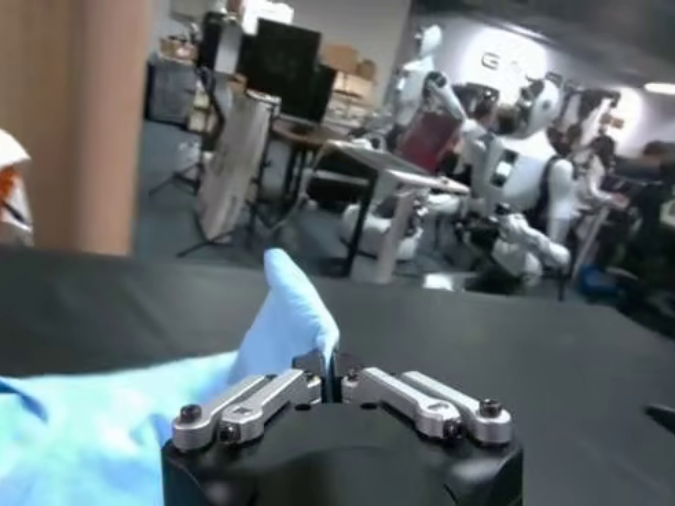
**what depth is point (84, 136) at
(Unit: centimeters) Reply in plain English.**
The distance between the lens and point (84, 136) is 158.1 centimeters.

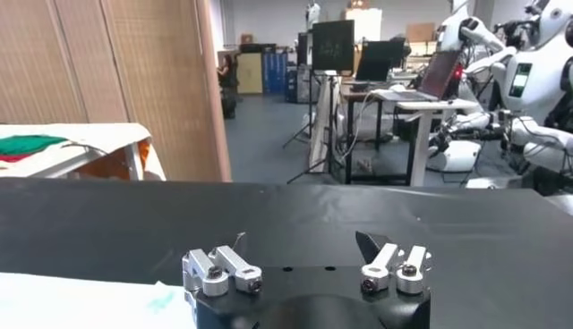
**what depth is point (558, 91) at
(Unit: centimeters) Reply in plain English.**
The distance between the lens and point (558, 91) is 132.0 centimeters.

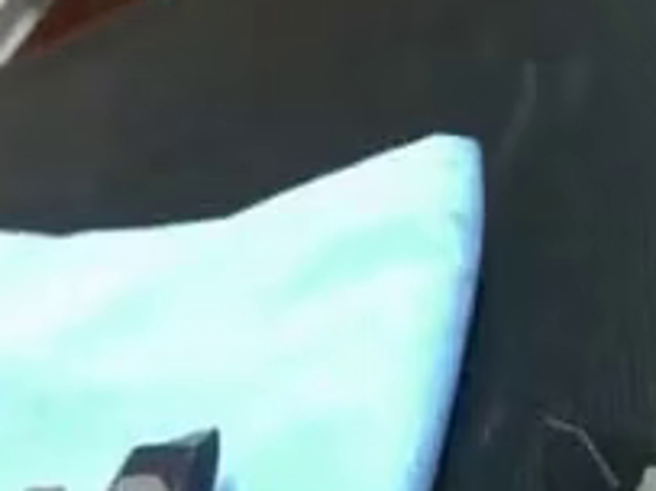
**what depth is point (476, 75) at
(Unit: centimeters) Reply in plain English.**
The distance between the lens and point (476, 75) is 37.3 centimeters.

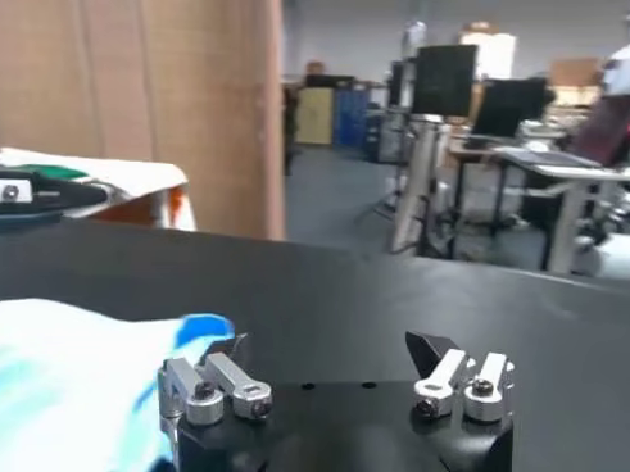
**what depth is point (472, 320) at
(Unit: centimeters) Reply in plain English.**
The distance between the lens and point (472, 320) is 45.8 centimeters.

